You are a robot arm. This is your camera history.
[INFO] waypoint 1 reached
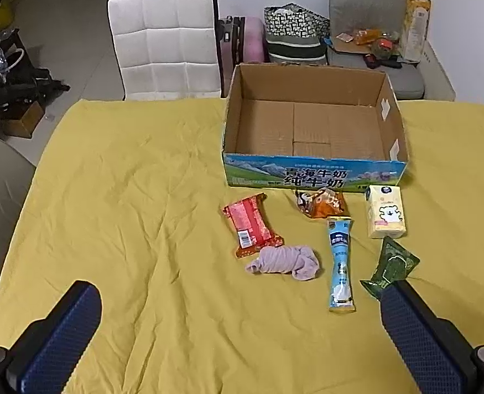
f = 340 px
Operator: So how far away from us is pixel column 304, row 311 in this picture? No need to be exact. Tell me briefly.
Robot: I'd estimate 540 mm.
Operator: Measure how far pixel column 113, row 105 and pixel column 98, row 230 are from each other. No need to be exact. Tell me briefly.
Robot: Best guess: 355 mm.
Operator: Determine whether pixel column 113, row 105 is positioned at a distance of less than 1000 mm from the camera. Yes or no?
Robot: Yes
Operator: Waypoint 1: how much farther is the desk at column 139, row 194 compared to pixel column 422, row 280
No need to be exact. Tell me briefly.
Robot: Depth difference is 136 mm.
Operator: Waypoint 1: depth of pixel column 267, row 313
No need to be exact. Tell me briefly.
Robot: Roughly 543 mm from the viewpoint.
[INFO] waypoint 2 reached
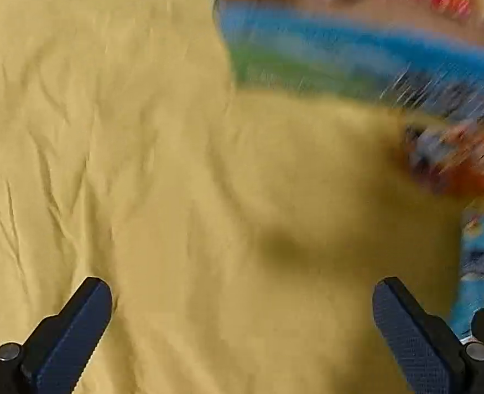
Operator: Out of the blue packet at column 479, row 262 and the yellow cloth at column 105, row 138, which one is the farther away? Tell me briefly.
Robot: The yellow cloth is more distant.
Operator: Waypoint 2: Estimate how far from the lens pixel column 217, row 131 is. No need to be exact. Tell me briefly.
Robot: Estimated at 248 mm.
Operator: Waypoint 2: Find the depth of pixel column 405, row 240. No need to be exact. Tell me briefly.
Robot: Its depth is about 227 mm.
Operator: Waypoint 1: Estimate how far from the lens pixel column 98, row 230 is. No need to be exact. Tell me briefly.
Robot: Its depth is about 632 mm.
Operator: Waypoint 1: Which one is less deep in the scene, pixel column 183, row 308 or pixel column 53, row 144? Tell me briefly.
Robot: Pixel column 183, row 308 is closest.
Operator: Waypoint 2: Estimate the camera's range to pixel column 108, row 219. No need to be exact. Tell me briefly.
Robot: The camera is 251 mm from pixel column 108, row 219.
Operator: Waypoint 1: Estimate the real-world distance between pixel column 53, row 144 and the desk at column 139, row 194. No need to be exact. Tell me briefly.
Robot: Approximately 302 mm.
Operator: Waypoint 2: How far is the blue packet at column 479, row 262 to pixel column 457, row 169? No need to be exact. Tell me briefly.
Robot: Looks like 73 mm.
